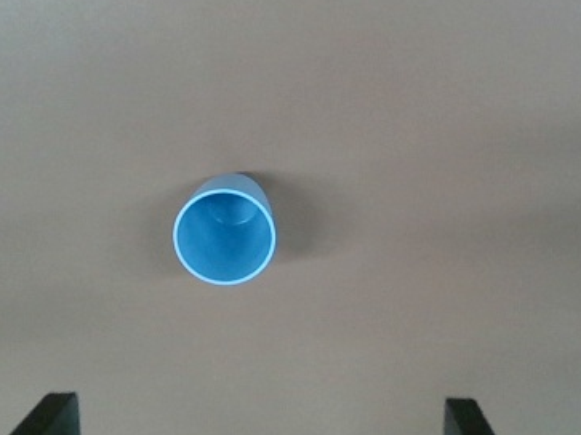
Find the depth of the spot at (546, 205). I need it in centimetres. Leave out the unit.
57.8

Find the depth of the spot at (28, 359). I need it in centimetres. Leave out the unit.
64.9

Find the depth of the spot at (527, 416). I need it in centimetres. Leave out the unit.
65.2

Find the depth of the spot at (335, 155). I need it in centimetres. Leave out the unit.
57.0

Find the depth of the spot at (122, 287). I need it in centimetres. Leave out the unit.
61.9

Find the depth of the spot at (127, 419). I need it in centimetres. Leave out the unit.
66.9

